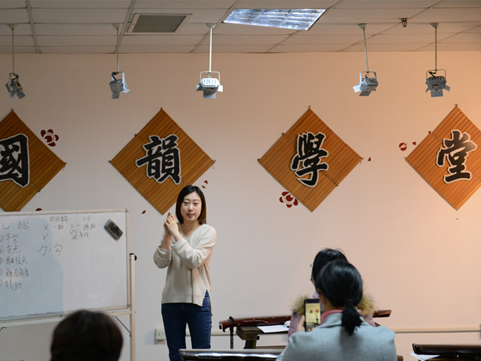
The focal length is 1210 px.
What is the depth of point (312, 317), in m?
5.146
